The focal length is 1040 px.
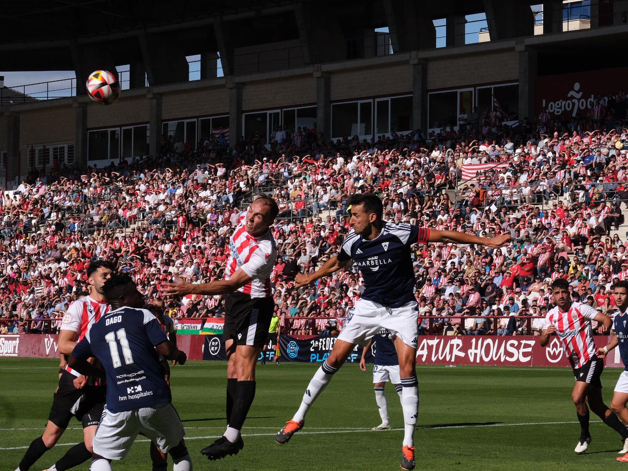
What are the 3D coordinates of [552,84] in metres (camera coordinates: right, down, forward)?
(10.19, -6.46, 44.63)

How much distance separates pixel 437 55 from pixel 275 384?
2789 cm

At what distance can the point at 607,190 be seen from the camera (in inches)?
1292

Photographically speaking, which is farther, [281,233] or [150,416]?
[281,233]

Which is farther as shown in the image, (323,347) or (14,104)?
(14,104)

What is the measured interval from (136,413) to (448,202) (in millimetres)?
29428

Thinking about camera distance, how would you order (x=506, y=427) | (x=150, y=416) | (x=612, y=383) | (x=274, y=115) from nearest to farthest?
(x=150, y=416) → (x=506, y=427) → (x=612, y=383) → (x=274, y=115)

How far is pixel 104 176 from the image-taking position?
177 feet

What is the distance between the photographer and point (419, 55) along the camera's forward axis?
159 ft

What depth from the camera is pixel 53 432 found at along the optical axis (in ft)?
32.3

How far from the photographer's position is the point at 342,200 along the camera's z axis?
40.0 meters

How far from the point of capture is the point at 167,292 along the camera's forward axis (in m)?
8.37

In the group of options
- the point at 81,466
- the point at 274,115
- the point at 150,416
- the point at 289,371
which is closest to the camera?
the point at 150,416

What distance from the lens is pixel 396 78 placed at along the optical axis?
50.1m

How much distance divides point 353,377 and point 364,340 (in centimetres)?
1550

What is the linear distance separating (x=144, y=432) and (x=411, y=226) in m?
3.93

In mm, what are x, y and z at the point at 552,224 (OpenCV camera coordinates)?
(7437, -337, 32589)

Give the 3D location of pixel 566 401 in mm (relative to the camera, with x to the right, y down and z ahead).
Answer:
(4468, 2938, 18516)

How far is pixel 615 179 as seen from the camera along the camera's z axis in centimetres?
3300

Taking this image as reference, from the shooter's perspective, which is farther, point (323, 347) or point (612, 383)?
point (323, 347)

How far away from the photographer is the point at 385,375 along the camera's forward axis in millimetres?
14769

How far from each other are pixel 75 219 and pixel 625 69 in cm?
2613

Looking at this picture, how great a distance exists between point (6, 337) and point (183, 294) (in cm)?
3404
